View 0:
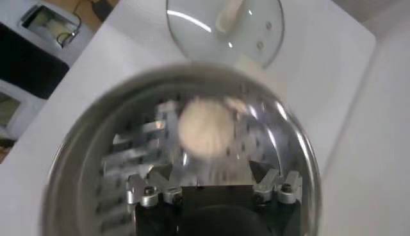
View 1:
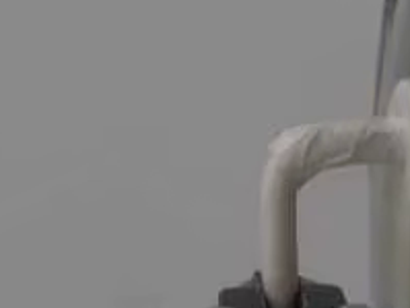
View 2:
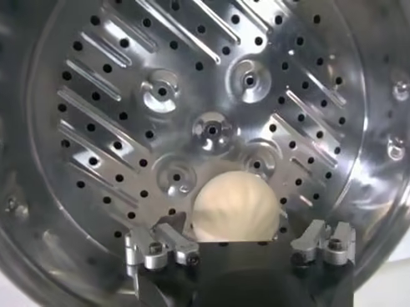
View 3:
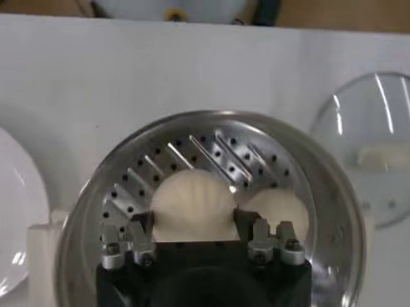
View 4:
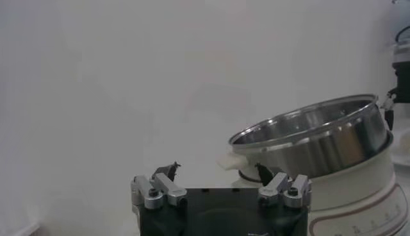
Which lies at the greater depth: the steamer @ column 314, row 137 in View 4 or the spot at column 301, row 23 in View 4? the spot at column 301, row 23 in View 4
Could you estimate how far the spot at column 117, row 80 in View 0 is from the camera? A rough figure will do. 17 inches
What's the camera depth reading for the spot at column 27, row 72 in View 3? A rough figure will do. 16 inches
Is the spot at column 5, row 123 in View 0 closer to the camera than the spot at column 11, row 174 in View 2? no
